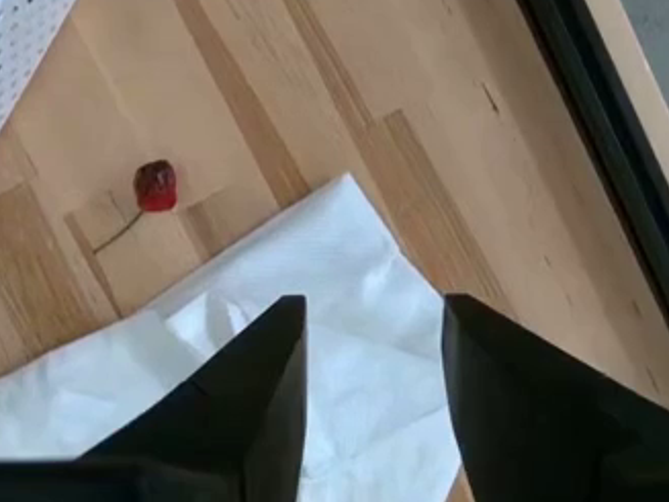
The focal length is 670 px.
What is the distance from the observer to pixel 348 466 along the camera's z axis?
0.30 m

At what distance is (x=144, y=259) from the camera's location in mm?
305

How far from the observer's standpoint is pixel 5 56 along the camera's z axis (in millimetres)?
238

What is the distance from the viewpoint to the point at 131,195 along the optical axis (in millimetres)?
300

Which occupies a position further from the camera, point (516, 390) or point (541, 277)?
point (541, 277)

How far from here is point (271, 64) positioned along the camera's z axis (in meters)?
0.30

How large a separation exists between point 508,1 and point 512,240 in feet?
0.37

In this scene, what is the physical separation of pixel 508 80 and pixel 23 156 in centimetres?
22.5

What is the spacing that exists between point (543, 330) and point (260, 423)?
0.926 ft

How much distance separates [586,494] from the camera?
0.205 feet

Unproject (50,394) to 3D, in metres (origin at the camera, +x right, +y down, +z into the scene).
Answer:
(-0.127, 0.063, 0.296)

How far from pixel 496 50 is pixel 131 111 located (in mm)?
169

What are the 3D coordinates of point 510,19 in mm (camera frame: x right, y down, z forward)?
(81, -107, 301)

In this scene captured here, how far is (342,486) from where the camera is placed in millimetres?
305

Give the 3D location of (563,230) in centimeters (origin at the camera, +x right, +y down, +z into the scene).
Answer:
(10.9, -1.0, 31.8)

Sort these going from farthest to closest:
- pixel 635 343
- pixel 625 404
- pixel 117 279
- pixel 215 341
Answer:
1. pixel 635 343
2. pixel 117 279
3. pixel 215 341
4. pixel 625 404

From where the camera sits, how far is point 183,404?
6.9cm

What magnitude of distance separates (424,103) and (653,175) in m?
0.11

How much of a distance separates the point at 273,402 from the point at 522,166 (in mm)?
265

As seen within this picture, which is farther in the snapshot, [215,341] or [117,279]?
[117,279]

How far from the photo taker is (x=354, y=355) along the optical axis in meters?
0.30

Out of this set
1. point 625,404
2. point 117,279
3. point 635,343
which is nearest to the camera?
point 625,404

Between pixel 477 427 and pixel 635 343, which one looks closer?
pixel 477 427
